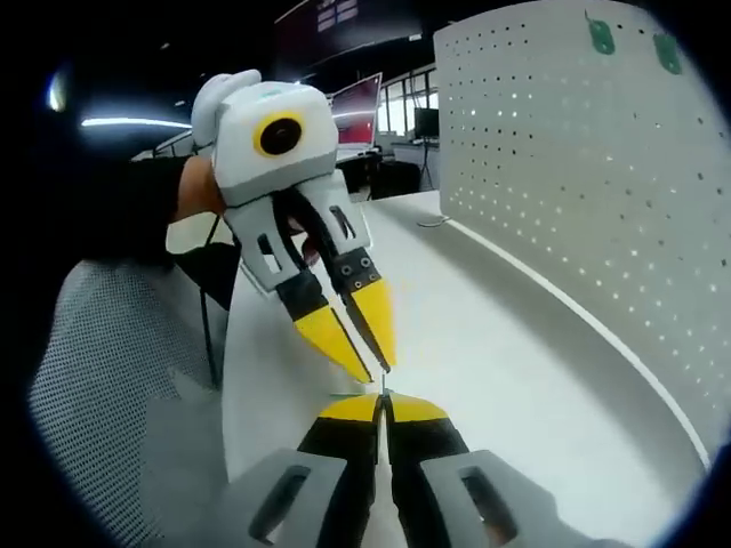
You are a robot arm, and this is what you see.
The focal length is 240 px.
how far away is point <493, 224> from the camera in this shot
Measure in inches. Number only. 12.6
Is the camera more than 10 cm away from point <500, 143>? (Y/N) Y.
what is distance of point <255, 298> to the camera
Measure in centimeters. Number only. 28.8
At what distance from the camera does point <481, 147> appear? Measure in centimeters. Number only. 28.8
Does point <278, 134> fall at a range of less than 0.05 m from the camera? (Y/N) N.
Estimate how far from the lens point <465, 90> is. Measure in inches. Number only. 10.3
